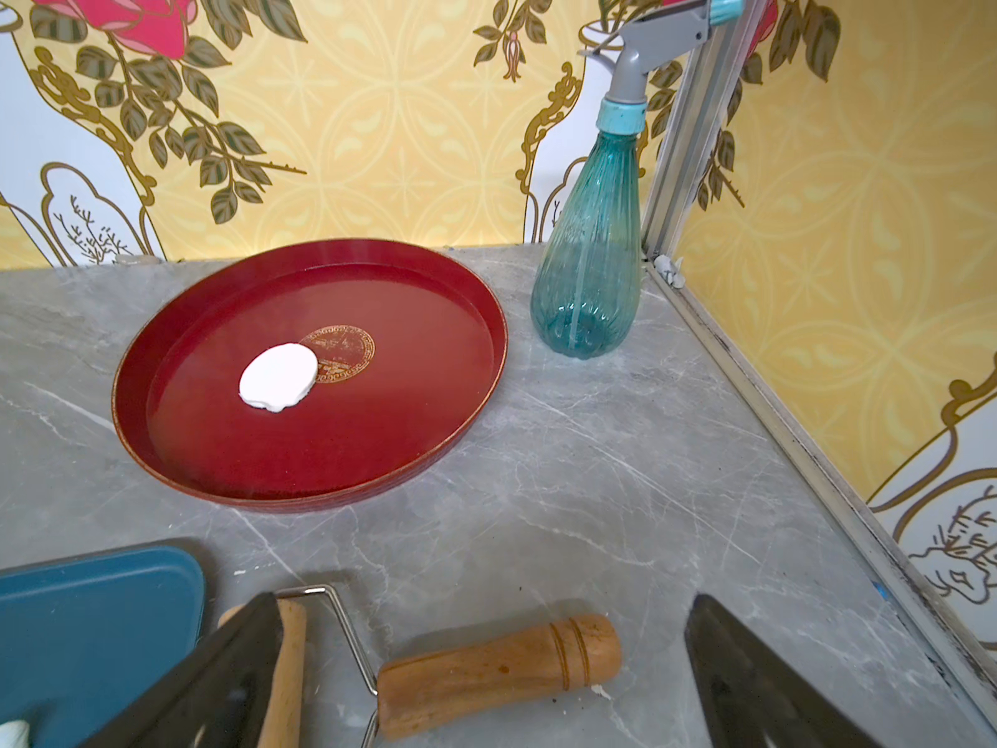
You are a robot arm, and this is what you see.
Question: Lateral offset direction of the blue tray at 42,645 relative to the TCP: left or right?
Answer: left

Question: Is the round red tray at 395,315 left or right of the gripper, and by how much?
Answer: 8.1 centimetres left

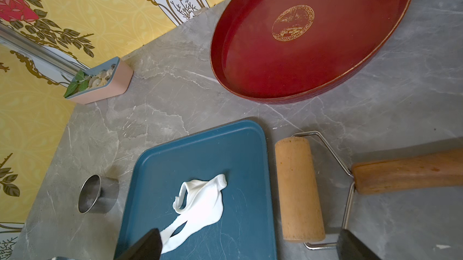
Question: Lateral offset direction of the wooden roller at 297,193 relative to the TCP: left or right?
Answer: right

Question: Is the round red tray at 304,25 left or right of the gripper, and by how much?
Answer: 9.1 centimetres right

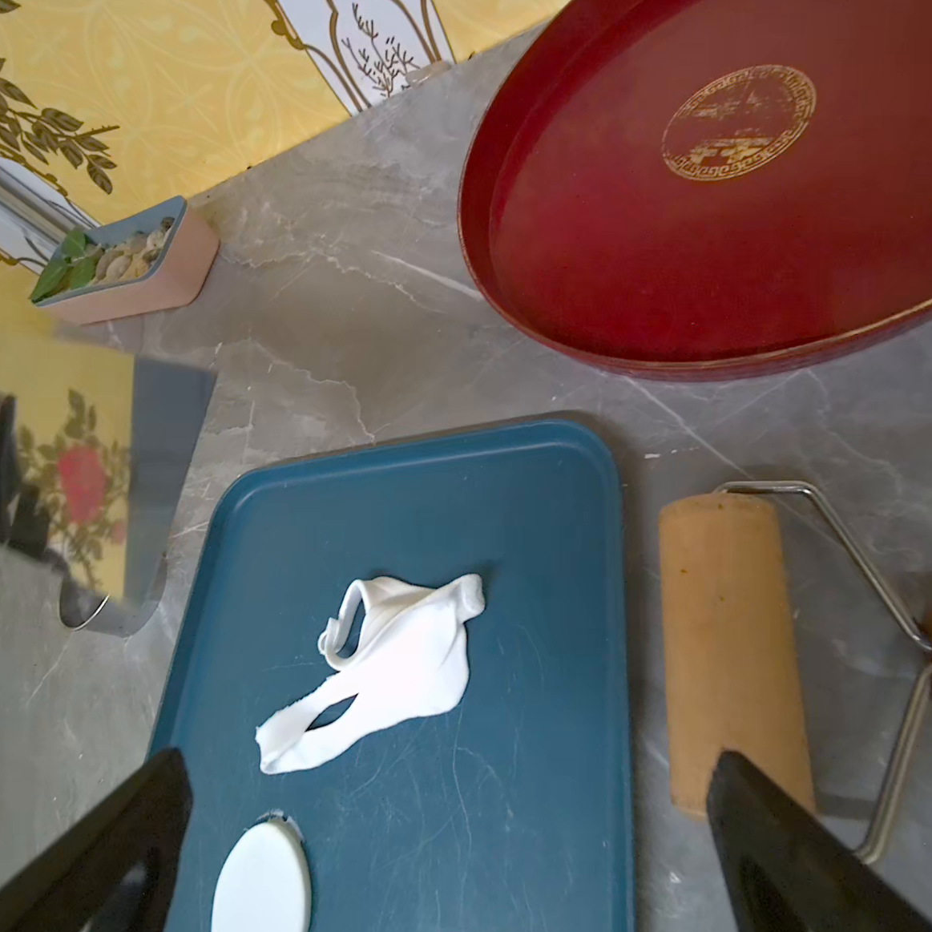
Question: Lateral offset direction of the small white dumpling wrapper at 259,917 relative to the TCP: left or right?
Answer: left

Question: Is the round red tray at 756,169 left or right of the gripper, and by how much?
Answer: 15.4 centimetres right

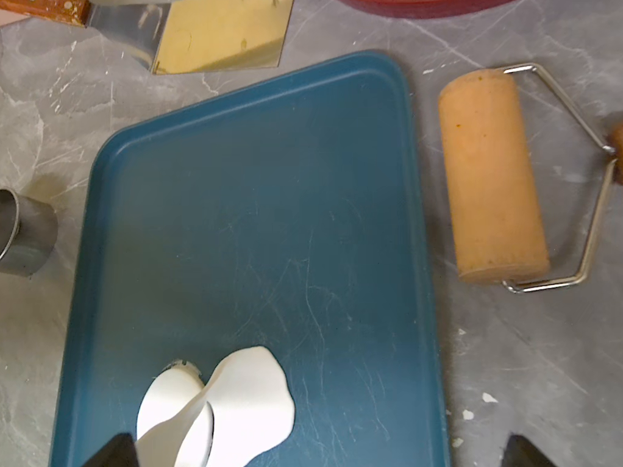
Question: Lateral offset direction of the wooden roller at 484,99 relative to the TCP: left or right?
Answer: right

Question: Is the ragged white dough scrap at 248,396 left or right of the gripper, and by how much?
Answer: 3.9 centimetres left

